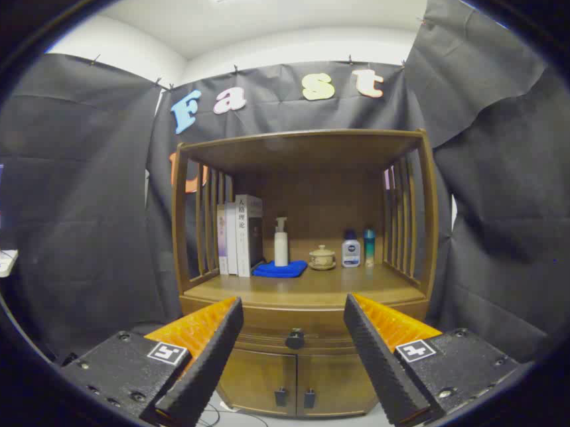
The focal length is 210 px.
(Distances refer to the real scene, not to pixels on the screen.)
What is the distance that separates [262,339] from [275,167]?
53.6 centimetres

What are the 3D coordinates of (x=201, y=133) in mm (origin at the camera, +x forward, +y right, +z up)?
(1144, -513, 557)

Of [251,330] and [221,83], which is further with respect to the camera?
[221,83]

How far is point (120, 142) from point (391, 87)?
5.449 ft

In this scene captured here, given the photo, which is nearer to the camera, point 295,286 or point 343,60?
point 295,286

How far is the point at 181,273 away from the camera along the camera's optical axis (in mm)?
420

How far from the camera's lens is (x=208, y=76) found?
4.016 ft

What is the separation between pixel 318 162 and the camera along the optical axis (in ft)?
1.92

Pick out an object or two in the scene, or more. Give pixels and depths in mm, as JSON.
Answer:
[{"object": "small lidded pot", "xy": [322, 257], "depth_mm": 625}, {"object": "blue cloth", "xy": [281, 269], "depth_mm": 585}, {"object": "countertop", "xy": [300, 290], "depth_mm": 464}, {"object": "white pump bottle", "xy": [281, 243], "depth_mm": 681}, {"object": "dark round knob", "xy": [294, 339], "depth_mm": 315}]

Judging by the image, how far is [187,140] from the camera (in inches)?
45.47

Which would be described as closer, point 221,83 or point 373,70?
point 373,70

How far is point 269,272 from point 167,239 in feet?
2.62

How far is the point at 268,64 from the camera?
3.745 feet

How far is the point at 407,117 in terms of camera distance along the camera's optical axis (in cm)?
91.3

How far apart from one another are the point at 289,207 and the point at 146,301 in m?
1.13

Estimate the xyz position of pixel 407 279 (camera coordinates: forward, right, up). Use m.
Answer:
(0.434, 0.298, -0.185)

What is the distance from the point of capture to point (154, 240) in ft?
3.56

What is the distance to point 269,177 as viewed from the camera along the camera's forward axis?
0.74 m
